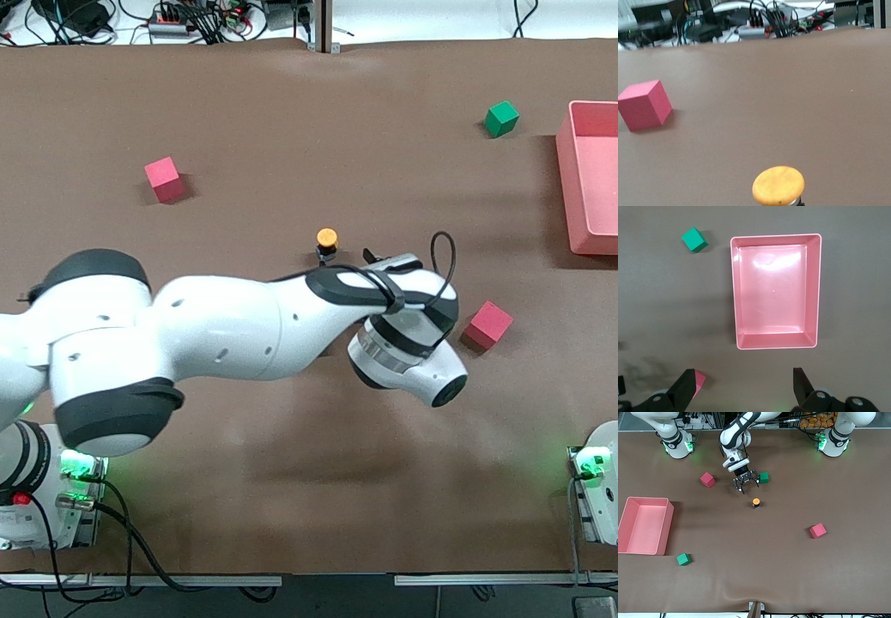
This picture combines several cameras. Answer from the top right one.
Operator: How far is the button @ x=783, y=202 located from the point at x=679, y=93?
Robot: Best guess: 18in.
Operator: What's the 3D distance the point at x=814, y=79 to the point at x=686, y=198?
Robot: Best guess: 12in.
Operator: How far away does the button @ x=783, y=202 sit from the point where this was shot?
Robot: 8in or so.
